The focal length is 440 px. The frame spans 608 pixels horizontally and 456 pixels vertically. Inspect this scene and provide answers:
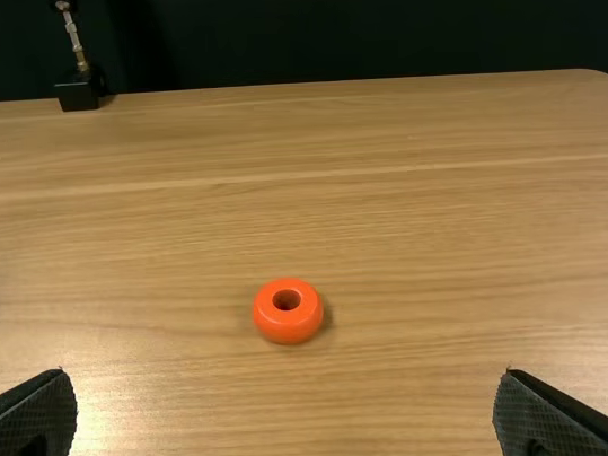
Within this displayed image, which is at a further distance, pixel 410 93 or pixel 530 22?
pixel 530 22

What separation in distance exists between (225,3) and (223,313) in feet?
1.740

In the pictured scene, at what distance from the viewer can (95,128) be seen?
501 mm

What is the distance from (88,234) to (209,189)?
11.0cm

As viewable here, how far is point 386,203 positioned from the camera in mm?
379

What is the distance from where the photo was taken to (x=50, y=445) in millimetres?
83

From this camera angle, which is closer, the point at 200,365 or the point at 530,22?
the point at 200,365

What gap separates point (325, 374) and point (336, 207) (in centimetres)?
16.2

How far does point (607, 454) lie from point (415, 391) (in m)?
0.188

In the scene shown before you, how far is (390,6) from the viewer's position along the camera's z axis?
65.1cm

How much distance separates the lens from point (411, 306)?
0.289 metres

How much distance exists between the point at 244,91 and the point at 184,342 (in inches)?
15.71

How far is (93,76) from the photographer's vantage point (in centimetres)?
54.9

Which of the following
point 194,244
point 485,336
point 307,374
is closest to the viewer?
point 307,374

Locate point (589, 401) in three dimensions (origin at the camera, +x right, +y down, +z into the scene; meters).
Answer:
(0.152, 0.093, 0.237)

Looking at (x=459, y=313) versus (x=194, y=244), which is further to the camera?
(x=194, y=244)

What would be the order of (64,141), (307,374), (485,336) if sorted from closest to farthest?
(307,374), (485,336), (64,141)

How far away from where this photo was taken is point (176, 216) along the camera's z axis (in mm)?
367

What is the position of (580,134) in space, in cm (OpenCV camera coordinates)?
(28.9, -9.8, 47.1)

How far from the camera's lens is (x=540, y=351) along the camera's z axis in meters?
0.262

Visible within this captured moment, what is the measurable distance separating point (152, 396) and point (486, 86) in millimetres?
544

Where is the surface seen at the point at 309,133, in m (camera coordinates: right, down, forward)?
(0.006, -0.103, 0.481)

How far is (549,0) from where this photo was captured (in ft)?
2.147
